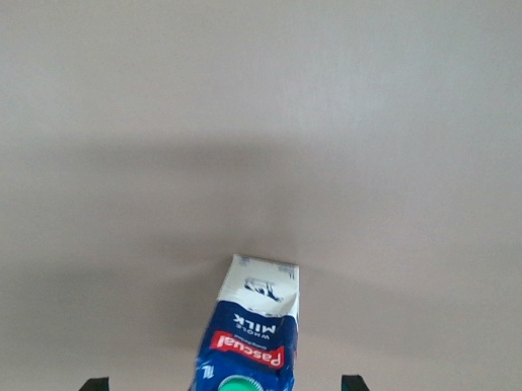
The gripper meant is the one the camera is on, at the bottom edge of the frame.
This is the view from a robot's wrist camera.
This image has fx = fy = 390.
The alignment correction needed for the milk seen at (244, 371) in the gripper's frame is 0.7 cm to the right and 4.4 cm down.
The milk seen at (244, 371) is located 11.4 cm from the end effector's fingertips.
